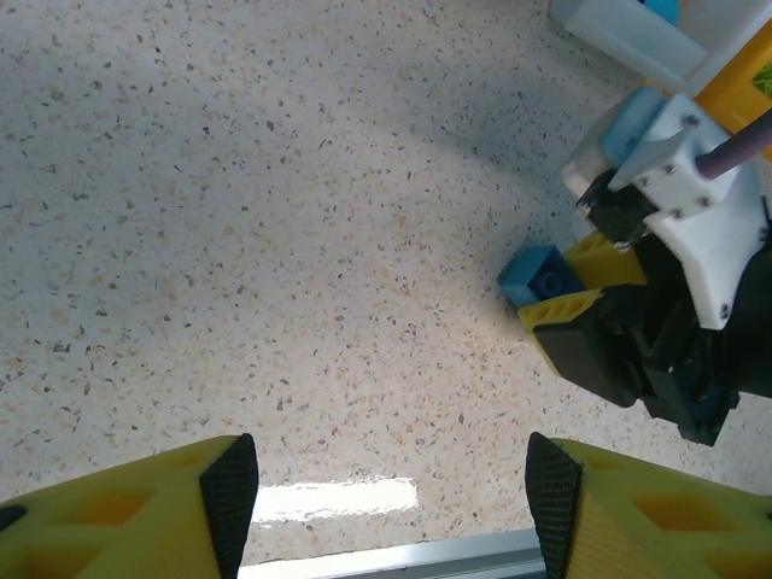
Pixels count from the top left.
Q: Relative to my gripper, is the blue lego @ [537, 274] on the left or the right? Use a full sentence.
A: With the gripper as reference, the blue lego @ [537, 274] sits to the right.
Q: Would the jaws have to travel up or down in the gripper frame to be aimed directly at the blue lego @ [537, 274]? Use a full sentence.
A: In the gripper's own frame, pointing straight at the blue lego @ [537, 274] requires the gripper to move down.
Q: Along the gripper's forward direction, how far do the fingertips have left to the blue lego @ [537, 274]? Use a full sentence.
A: For the fingertips to be even with the blue lego @ [537, 274], the arm must advance 15.9 cm.
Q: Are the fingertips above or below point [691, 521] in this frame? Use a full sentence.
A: The fingertips appear above point [691, 521] in the frame.
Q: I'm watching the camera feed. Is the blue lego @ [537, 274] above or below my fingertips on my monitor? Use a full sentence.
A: The blue lego @ [537, 274] appears above the fingertips in the picture.
